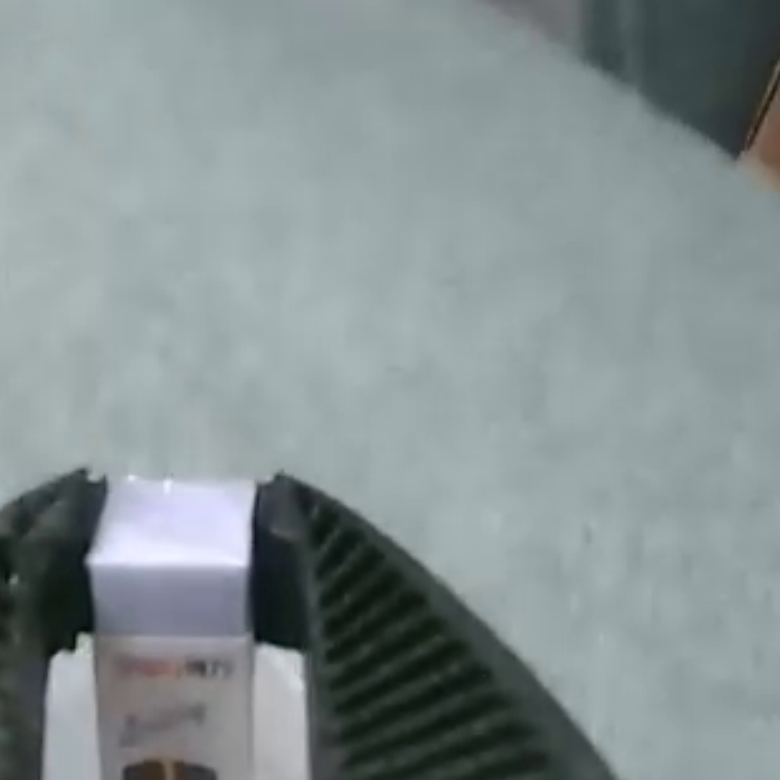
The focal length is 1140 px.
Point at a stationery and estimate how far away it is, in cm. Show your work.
Position in the image: (169, 756)
Edges: (96, 718), (252, 718)
Size in pixels = 252 - 96 = 156 px
Real size: about 1.8 cm
Depth = focal length * real size / size in pixels = 1140 * 1.8 / 156 = 13.2 cm
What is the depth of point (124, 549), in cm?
12.2
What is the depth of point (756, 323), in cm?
48.9
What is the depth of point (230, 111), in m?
0.58
